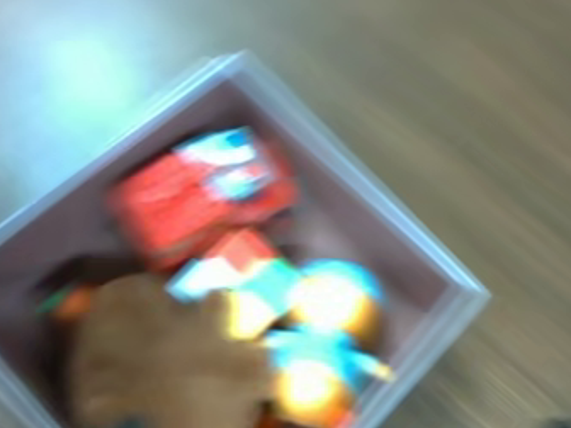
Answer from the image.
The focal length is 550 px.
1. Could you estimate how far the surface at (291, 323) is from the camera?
About 0.310 meters.
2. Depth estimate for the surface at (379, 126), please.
About 0.402 meters.
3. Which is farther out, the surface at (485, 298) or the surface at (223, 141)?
The surface at (485, 298).
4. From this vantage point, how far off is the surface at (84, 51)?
About 0.405 meters.
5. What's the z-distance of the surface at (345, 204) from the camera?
About 0.340 meters.
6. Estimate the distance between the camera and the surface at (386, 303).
About 0.357 meters.
